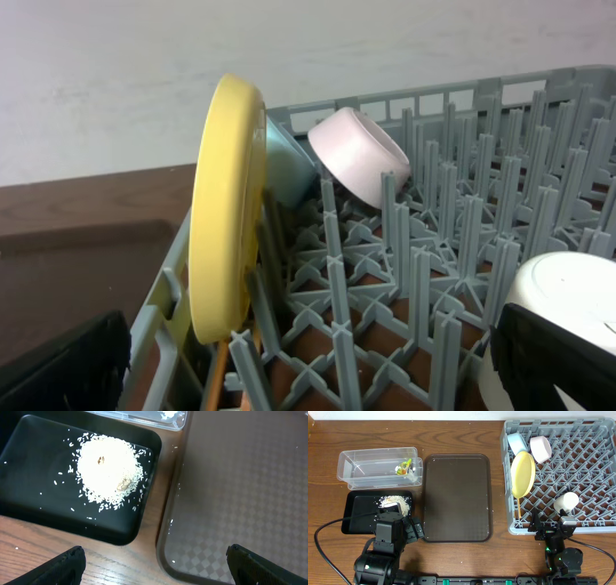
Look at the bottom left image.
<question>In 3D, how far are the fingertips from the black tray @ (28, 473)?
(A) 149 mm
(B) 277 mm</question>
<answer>(B)</answer>
